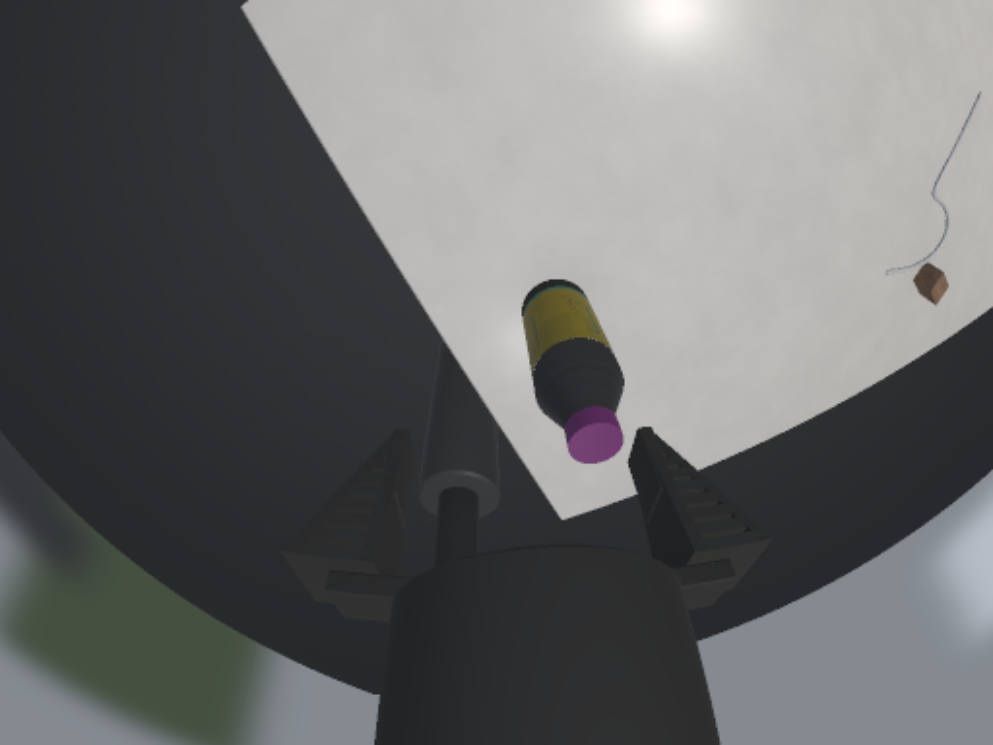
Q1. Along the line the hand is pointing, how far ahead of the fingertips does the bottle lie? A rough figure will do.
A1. Around 10 cm to go.

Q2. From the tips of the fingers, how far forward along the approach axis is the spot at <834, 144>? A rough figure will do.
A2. Around 22 cm to go.

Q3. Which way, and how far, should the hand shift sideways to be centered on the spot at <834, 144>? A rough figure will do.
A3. Just about 29 cm right.

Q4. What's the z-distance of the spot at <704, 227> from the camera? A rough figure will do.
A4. That's 30 cm.

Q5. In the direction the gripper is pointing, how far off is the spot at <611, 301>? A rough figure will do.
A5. 22 cm from the fingertips.

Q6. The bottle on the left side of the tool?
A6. nope

